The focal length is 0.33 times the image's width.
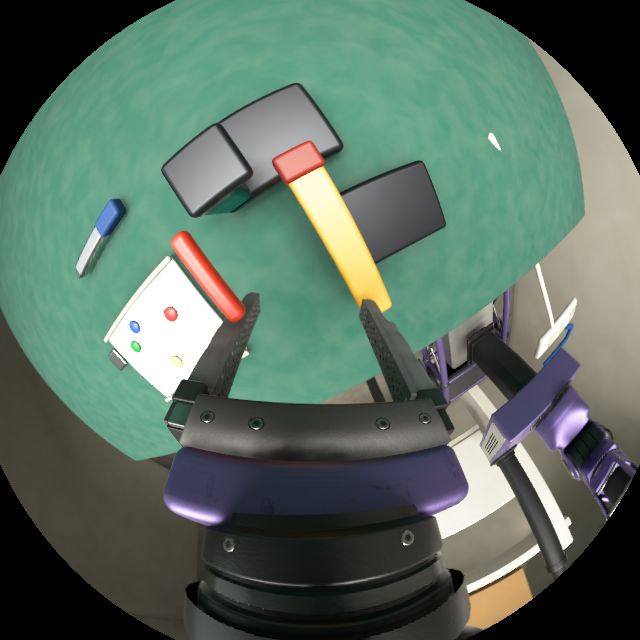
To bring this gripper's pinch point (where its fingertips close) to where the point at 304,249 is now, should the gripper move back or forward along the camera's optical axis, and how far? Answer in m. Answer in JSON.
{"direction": "forward", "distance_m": 0.065}

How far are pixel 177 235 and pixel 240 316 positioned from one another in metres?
0.056

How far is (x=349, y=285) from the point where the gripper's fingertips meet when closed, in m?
0.038

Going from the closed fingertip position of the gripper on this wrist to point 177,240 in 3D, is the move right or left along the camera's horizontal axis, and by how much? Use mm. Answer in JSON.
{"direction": "left", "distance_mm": 64}

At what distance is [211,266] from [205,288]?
12mm

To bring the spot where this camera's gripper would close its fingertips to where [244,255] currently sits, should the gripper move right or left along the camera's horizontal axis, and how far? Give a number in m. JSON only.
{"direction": "left", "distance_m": 0.079}

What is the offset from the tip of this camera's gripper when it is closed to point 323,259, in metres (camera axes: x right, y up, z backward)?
(0.012, 0.059, -0.074)

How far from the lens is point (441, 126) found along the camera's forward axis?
16.2cm

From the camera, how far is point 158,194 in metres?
0.167

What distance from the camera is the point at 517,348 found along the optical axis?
1.470 meters

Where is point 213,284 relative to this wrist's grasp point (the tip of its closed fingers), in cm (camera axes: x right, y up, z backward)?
(-4.8, 0.6, 6.9)

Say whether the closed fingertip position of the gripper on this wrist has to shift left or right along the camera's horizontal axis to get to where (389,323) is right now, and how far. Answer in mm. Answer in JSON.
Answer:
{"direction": "right", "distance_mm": 53}

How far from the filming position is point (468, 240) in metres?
0.249

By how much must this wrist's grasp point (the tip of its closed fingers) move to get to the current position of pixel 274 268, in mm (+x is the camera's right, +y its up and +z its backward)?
(-46, 48, -71)

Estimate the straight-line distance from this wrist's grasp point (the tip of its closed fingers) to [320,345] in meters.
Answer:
0.143

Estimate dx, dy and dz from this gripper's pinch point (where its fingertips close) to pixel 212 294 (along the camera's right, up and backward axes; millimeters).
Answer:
(-49, 1, 66)

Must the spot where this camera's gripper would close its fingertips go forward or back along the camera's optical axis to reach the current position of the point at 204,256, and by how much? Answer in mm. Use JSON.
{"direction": "back", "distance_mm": 72}

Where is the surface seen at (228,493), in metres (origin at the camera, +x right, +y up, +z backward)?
(-0.021, -0.039, -0.033)

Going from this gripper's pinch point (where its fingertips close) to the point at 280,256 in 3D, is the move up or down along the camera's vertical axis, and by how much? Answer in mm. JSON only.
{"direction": "up", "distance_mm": 61}
